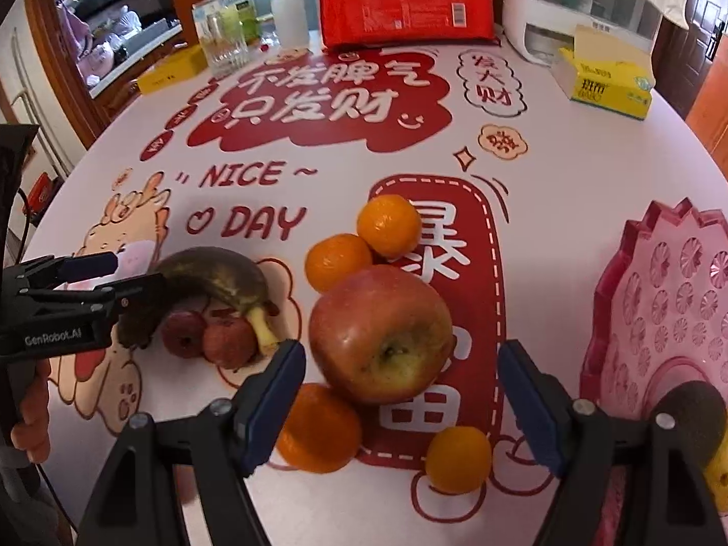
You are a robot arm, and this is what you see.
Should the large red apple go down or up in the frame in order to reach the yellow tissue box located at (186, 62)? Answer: Up
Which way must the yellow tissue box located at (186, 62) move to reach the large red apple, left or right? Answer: Right
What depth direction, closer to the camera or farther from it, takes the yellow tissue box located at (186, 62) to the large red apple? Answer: Closer
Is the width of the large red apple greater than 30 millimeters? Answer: Yes
